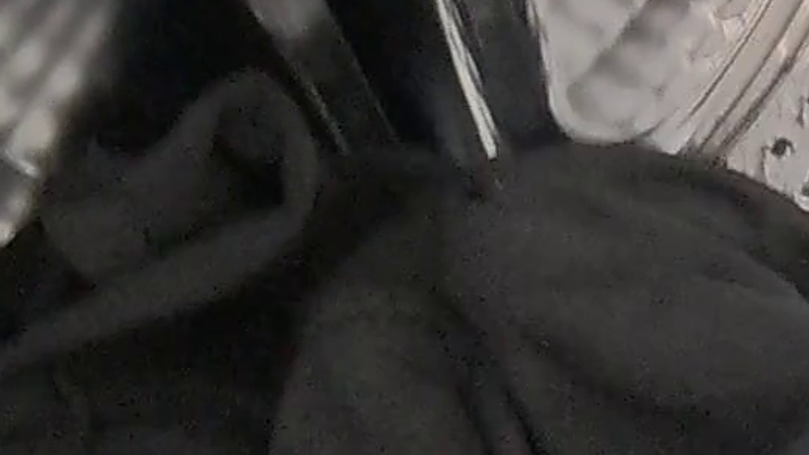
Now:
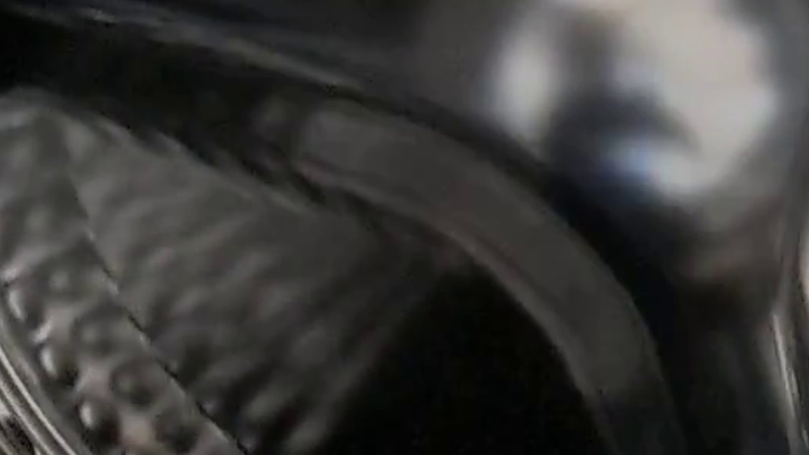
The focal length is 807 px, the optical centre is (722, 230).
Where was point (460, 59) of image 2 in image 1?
out of view
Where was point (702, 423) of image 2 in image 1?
out of view
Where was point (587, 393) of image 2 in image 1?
out of view
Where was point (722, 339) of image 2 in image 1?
out of view
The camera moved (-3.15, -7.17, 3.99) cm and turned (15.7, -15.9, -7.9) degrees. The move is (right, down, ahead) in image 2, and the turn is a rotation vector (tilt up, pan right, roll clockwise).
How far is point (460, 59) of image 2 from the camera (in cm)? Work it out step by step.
In image 1: out of view, so can't triangulate
Depth by eye ≈ 18.6 cm
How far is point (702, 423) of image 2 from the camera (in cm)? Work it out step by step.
In image 1: out of view, so can't triangulate
Depth by eye ≈ 23.2 cm
